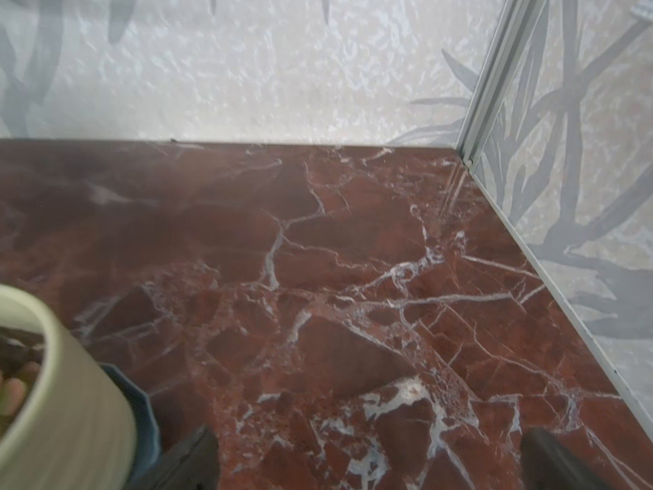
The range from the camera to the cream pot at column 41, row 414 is 109 mm.
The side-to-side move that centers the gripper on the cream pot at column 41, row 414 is 114 mm to the left.
